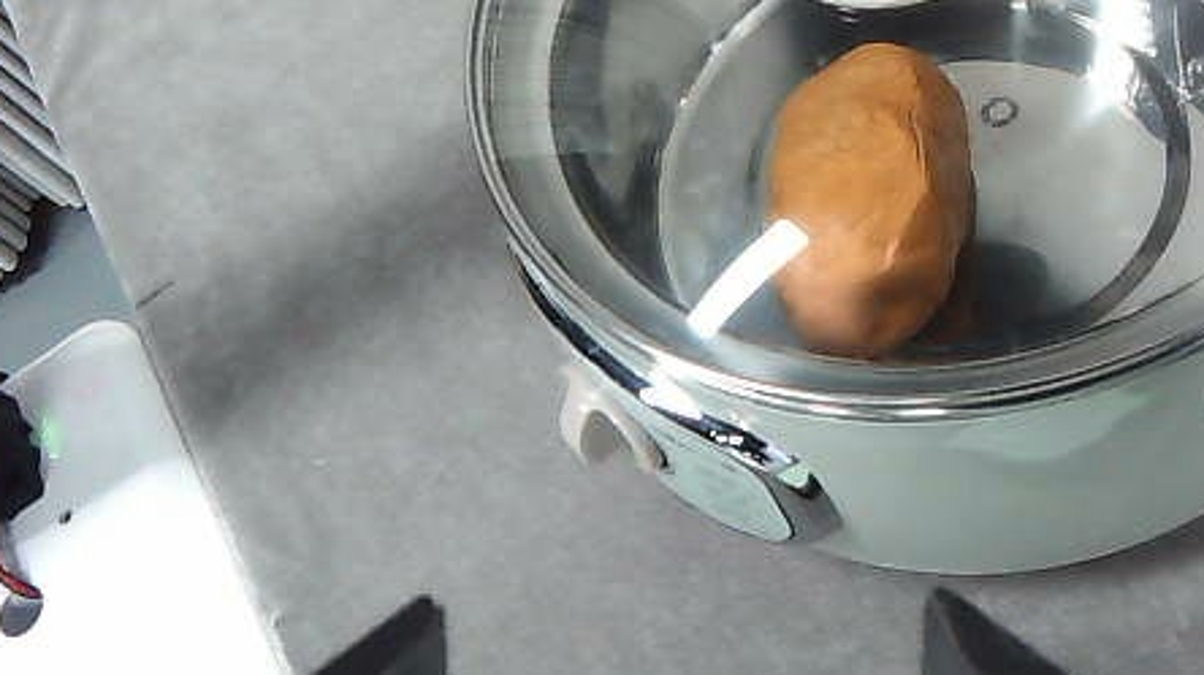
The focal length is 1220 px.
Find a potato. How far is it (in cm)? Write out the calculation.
Position in the image: (869, 155)
Edges: (771, 201), (972, 201)
Size in the image = 972 − 771 = 201 px
True size ≈ 5.6 cm
Distance from the camera = focal length × true size / size in the image = 1220 × 5.6 / 201 = 34.0 cm
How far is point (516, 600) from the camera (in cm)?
41.3
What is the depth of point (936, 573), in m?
0.34
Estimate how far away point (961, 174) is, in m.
0.34
